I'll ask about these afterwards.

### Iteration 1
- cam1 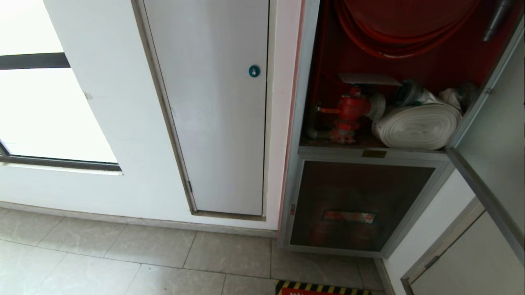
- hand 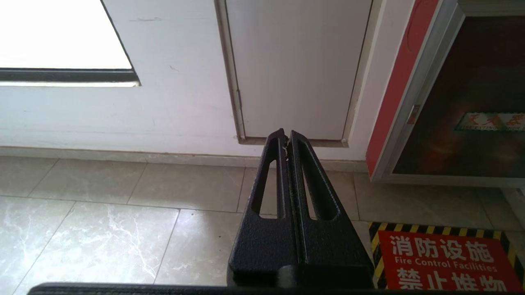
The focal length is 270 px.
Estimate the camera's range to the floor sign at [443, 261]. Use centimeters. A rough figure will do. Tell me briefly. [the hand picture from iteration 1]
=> Approximately 112 cm.
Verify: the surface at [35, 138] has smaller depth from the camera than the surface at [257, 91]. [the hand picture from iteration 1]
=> no

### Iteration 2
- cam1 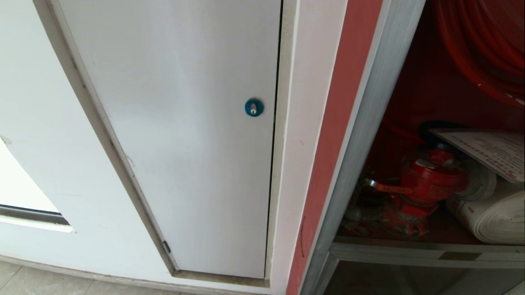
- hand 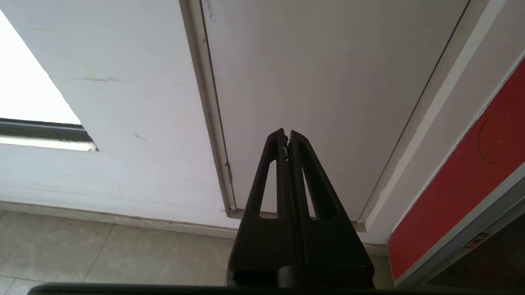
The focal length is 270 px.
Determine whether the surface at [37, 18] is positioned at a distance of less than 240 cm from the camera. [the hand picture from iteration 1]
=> yes
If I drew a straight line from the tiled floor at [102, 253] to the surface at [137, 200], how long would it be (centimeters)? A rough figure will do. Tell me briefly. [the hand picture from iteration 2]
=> roughly 33 cm
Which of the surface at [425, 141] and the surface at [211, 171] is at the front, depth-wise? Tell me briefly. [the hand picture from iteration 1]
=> That's the surface at [425, 141].
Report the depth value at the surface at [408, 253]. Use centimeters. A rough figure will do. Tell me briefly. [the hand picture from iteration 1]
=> 115 cm from the camera.
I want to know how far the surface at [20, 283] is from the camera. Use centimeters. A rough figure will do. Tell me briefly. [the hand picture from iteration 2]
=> Estimated at 113 cm.
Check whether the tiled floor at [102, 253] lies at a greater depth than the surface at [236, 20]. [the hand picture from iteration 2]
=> yes
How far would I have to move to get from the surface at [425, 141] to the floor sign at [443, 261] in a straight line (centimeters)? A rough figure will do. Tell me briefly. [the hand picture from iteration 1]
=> Estimated: 54 cm.
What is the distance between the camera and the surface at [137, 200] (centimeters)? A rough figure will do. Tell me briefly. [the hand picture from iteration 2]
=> Maybe 112 cm.
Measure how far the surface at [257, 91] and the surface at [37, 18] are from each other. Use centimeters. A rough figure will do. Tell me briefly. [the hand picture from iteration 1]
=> The distance is about 95 cm.
